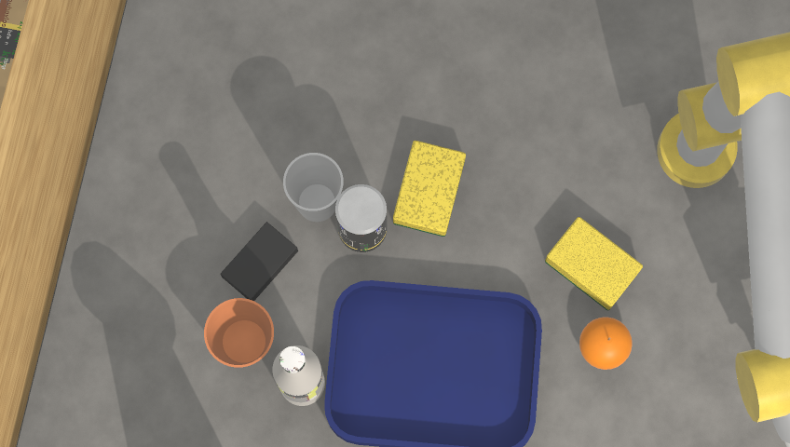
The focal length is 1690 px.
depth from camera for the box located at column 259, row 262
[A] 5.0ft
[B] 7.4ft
B
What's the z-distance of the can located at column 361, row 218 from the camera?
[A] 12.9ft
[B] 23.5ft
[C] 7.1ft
C
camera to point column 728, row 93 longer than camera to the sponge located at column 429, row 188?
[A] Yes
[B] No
B
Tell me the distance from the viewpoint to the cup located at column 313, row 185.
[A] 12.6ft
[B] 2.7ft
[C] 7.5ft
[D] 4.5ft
C
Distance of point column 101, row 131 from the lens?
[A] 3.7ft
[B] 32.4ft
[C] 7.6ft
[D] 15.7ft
C
